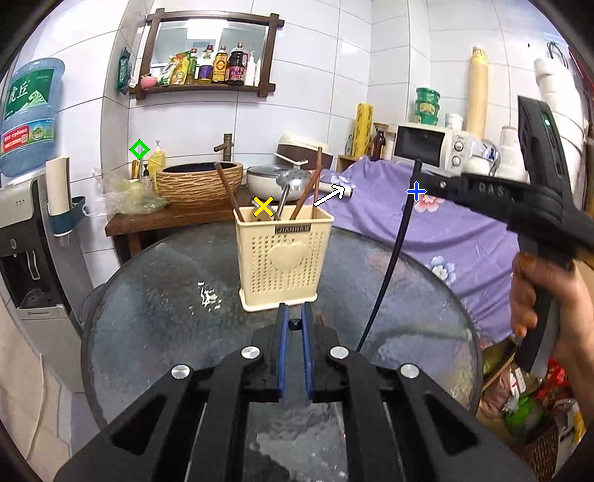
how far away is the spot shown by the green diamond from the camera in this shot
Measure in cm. It's about 86.3 cm away.
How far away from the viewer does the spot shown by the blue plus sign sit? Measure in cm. 19.4 cm.
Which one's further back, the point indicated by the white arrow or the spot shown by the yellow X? The point indicated by the white arrow, by depth.
